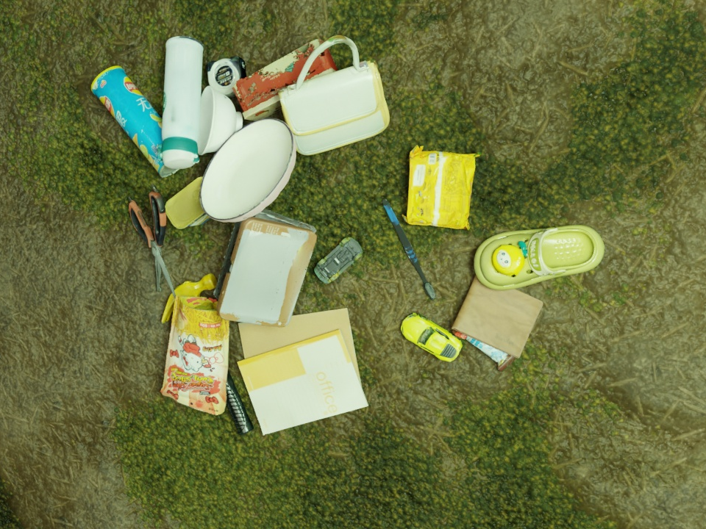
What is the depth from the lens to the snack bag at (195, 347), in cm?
122.0
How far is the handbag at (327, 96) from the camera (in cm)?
106.1
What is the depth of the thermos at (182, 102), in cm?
117.1
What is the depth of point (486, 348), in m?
1.086
